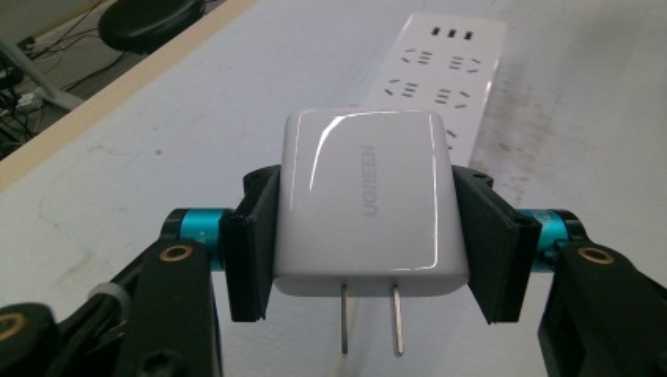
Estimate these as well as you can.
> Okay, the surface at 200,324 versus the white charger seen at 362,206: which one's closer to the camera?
surface at 200,324
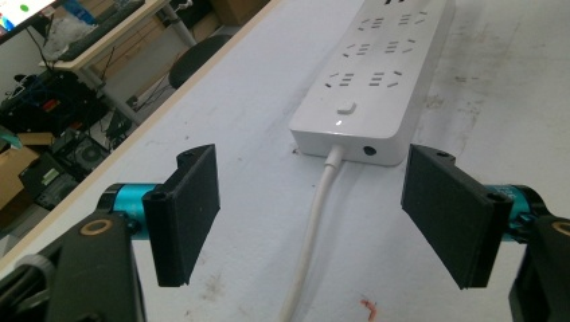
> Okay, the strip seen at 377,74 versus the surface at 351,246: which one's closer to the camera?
surface at 351,246
